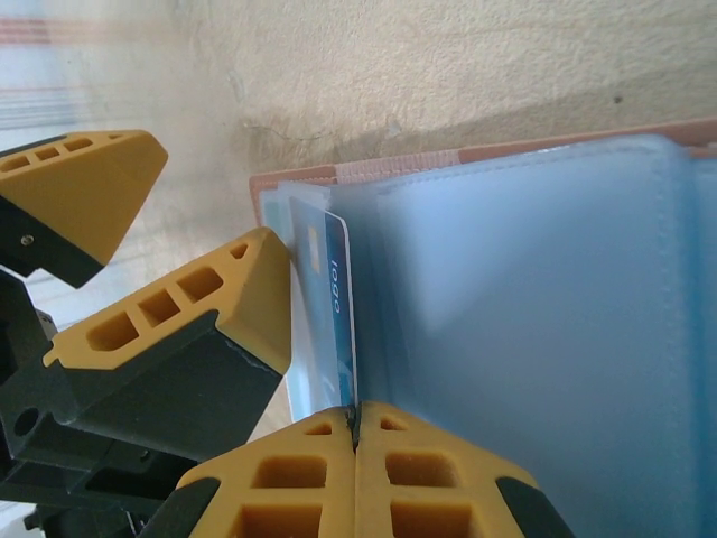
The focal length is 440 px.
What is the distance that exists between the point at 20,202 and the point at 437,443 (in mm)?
181

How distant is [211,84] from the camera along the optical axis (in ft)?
0.57

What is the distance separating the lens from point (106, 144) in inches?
7.12

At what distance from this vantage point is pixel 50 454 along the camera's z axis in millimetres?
93

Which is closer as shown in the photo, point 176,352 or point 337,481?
point 337,481

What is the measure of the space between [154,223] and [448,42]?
0.31m

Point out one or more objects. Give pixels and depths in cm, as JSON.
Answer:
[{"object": "blue card", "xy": [334, 279], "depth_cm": 10.5}]

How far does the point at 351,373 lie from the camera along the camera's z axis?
9.7 centimetres

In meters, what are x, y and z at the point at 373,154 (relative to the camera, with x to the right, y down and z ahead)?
(0.004, -0.027, 0.105)

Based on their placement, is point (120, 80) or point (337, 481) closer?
point (337, 481)

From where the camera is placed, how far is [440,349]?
0.09 metres

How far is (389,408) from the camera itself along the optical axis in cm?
8.8

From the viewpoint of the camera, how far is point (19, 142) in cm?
60.1

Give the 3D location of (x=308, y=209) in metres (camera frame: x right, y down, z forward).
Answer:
(-0.013, -0.015, 0.117)

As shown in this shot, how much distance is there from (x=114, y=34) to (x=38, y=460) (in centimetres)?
27.8

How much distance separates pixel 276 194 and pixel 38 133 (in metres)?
0.65

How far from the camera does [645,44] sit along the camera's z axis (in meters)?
0.06

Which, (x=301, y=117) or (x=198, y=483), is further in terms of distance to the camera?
(x=301, y=117)
